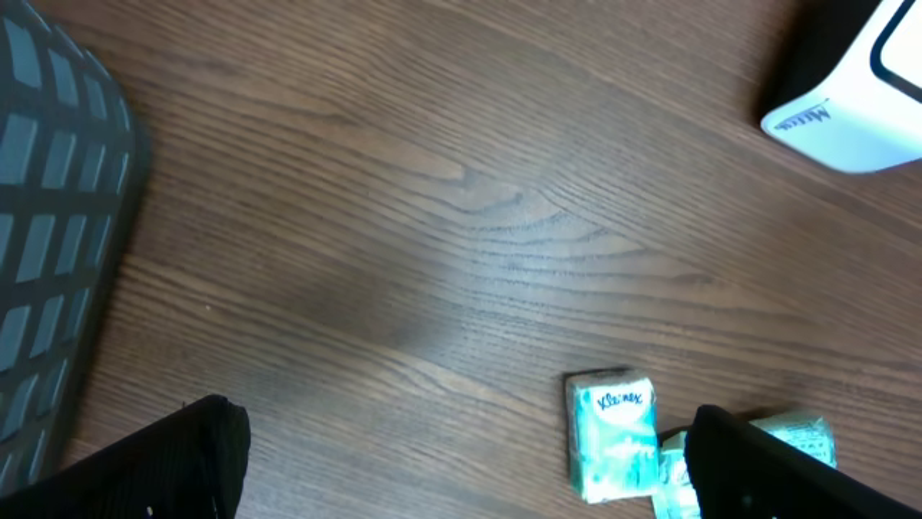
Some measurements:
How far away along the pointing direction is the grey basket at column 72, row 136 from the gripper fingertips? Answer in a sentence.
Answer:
That'd be 11.3 cm.
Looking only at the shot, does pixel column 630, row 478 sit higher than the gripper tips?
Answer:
No.
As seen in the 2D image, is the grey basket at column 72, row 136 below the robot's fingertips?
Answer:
No.
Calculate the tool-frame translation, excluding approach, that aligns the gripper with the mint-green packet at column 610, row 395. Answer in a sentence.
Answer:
The in-plane displacement from the gripper axis to the mint-green packet at column 610, row 395 amounts to 9.0 cm right and 12.7 cm down.
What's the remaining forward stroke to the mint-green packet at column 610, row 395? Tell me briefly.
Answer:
15.0 cm ahead.
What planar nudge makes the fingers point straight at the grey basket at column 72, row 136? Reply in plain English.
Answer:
15.2 cm left and 3.6 cm up in the gripper's own frame.
